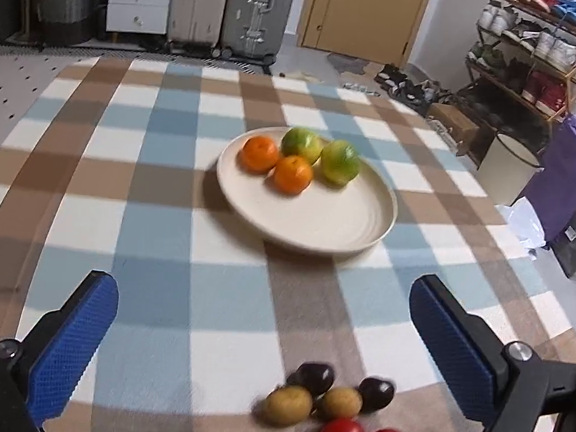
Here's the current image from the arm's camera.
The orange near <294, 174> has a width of 4.2 cm.
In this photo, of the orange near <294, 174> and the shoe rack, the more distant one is the shoe rack.
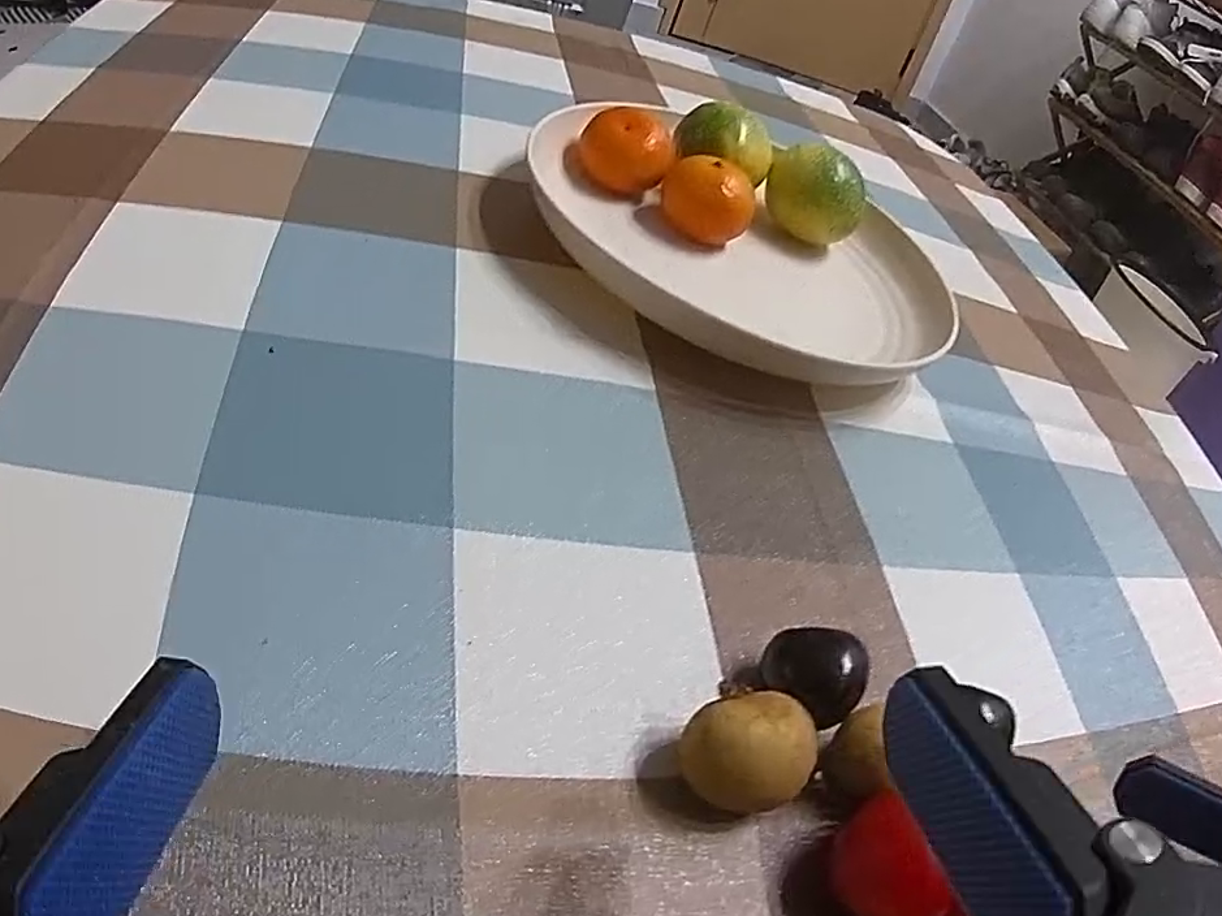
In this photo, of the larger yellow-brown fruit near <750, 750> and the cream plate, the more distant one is the cream plate.
